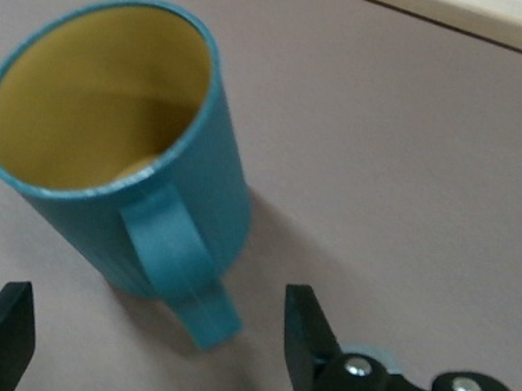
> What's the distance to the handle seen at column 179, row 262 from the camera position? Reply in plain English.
I'd say 14.9 cm.
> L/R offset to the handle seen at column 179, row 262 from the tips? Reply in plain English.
Roughly 0.7 cm right.
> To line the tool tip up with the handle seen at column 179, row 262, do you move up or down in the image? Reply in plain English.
I'd say up.
